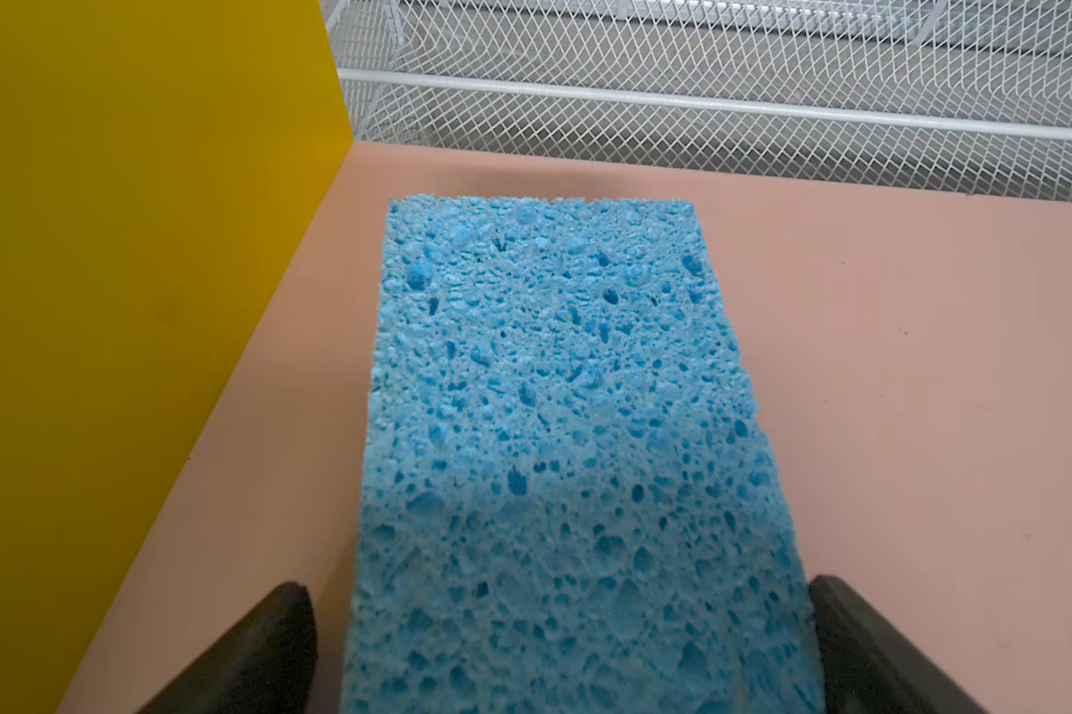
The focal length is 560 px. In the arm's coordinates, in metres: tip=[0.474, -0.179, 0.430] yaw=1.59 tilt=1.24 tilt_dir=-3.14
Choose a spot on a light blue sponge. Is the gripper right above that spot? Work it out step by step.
Light blue sponge: pixel (533, 404)
Where the gripper would land: (551, 639)
Offset right in the picture ~ -0.004 m
Offset up in the picture ~ 0.027 m
Picture right, in the arm's axes = (cos(yaw), sin(yaw)) = (cos(1.59), sin(1.59)) = (-0.019, 1.000)
Picture up, in the arm's axes = (-sin(yaw), cos(yaw)) = (-1.000, -0.019)
Move = offset right * picture right + offset up * picture up = -0.004 * (-0.019, 1.000) + 0.027 * (-1.000, -0.019) = (-0.027, -0.005) m
Target = tip + move = (0.474, -0.179) + (-0.027, -0.005) = (0.447, -0.184) m
Distance to move = sqrt((-0.027)**2 + (-0.005)**2) = 0.027 m
Lined up (within 0.02 m)? 0.027 >= 0.02, so no
